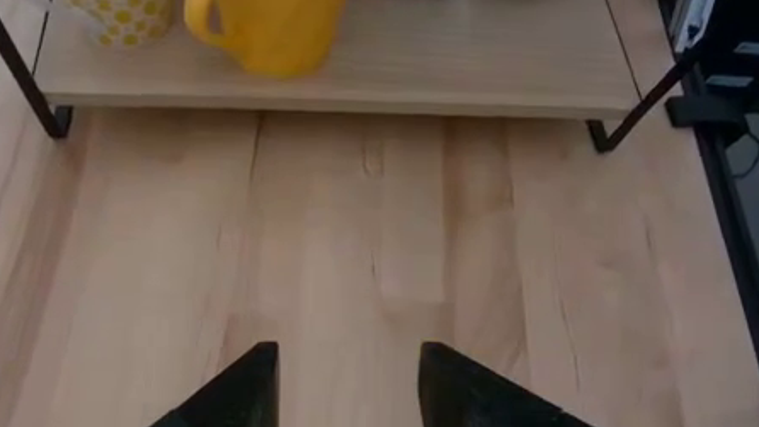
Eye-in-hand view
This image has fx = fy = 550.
**Question:** Would you be wrong to say the handle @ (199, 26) is in neither the centre nor the left of the picture?
a. no b. yes
**Answer:** b

**Question:** Would shoving the handle rightward bring it closer to the middle of the picture?
a. yes b. no
**Answer:** a

